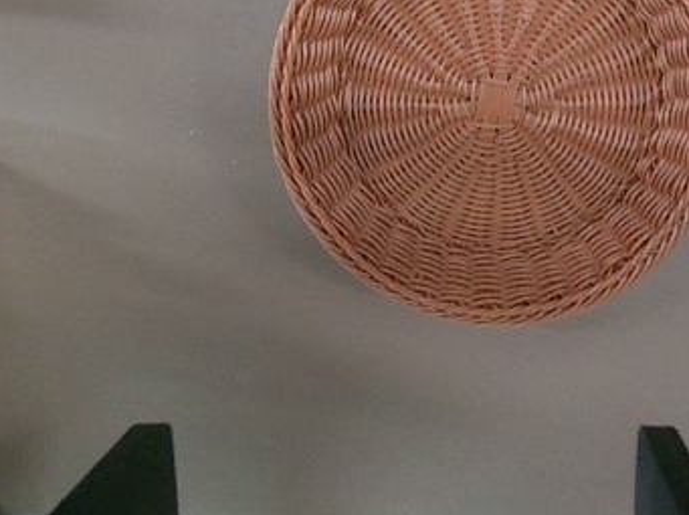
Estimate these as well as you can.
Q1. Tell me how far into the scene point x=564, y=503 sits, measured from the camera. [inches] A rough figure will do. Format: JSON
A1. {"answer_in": 25}

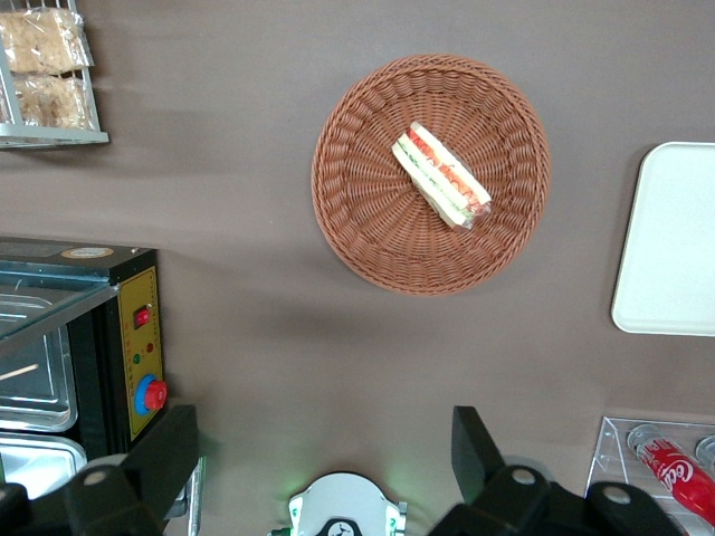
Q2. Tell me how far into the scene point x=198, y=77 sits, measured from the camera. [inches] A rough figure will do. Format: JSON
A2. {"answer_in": 22}

